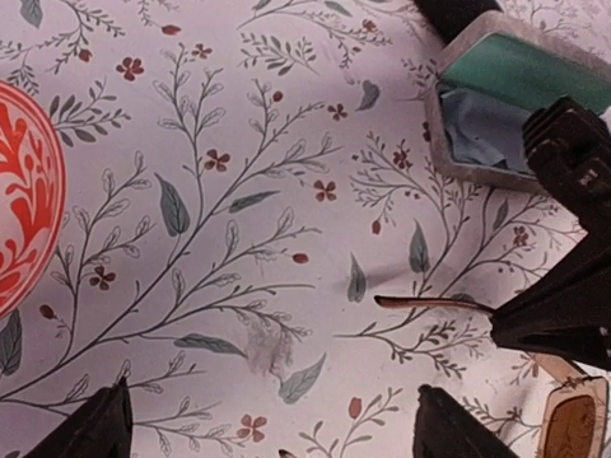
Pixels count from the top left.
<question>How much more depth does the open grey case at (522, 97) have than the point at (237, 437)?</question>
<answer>The depth gap between the point at (237, 437) and the farther open grey case at (522, 97) is 83 millimetres.</answer>
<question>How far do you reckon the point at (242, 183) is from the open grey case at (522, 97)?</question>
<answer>Straight-line distance, the point at (242, 183) to the open grey case at (522, 97): 208 millimetres.</answer>
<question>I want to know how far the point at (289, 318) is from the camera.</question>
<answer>From where the picture was taken, the point at (289, 318) is about 217 millimetres away.</answer>
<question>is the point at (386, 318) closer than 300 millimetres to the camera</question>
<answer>Yes</answer>
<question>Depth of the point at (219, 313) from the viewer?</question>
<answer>The range from the camera to the point at (219, 313) is 208 millimetres.</answer>
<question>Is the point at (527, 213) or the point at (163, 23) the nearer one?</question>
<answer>From the camera's viewpoint, the closer of the point at (527, 213) and the point at (163, 23) is the point at (163, 23).</answer>
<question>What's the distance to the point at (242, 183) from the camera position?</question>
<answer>The point at (242, 183) sits 230 millimetres from the camera.</answer>
